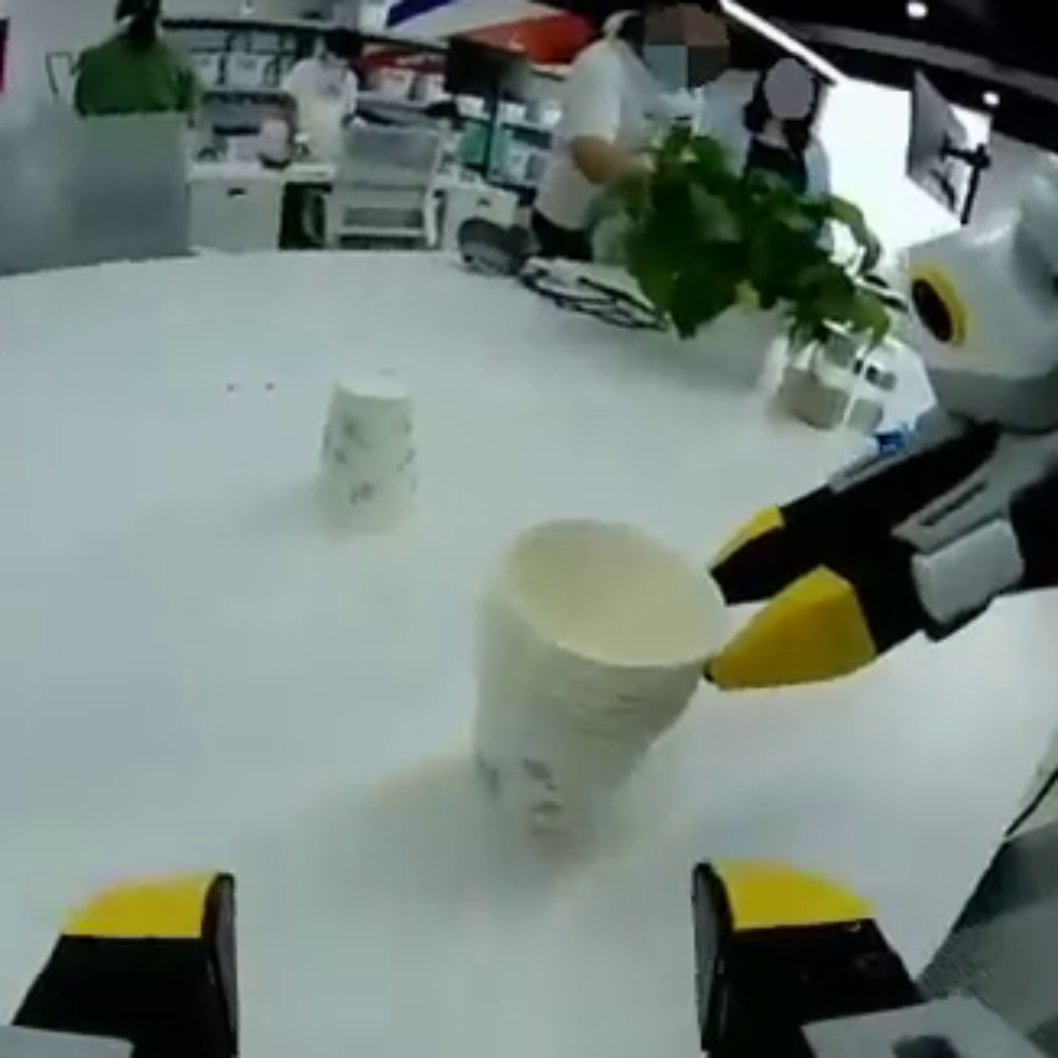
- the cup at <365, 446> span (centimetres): 8.9
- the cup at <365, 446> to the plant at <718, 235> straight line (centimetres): 52.6
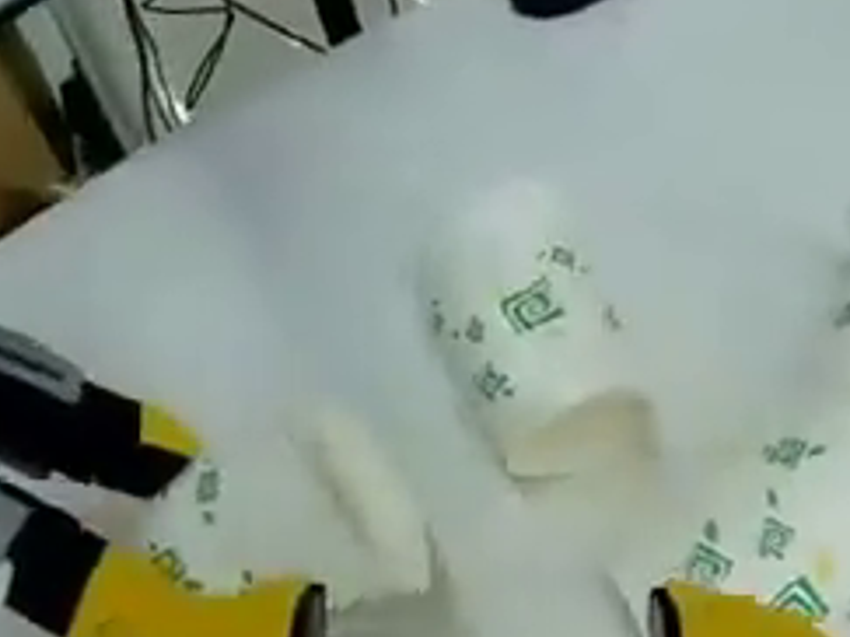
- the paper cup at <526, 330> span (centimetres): 9.8
